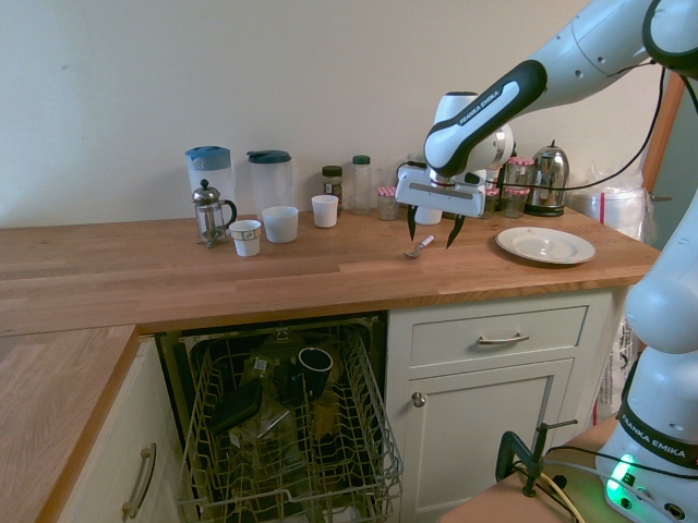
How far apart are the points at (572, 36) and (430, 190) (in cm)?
41.7
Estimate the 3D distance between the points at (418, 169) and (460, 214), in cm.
13.9
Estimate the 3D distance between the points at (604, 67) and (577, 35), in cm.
5.6
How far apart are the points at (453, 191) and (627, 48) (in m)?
0.43
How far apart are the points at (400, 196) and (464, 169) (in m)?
0.23
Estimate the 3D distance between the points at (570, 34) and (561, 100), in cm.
8.8
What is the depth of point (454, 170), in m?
0.78
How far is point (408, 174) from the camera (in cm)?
96.3
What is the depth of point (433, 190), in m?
0.97
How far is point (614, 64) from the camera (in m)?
0.58
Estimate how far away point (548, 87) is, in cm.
63.1
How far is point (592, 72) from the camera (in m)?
0.60
